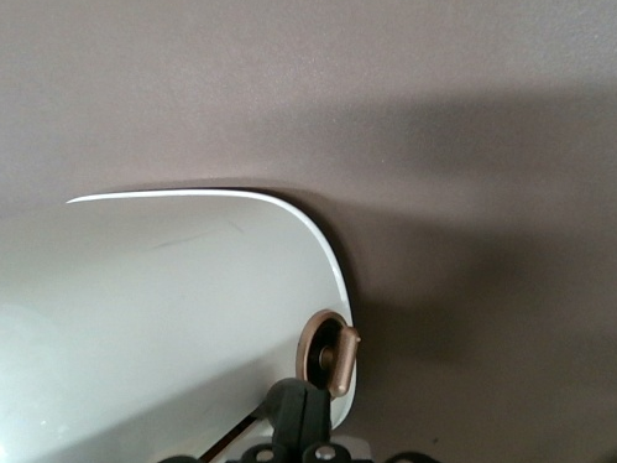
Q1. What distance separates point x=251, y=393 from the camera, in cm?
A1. 16.6 cm.

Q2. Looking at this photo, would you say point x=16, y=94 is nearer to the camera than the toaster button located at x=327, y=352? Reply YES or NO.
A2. NO.

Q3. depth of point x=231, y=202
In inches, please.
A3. 8.8 in.

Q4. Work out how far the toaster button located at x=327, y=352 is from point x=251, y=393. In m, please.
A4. 0.044 m.

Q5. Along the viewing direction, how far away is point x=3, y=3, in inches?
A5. 13.0 in.

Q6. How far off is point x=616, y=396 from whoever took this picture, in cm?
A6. 18.1 cm.

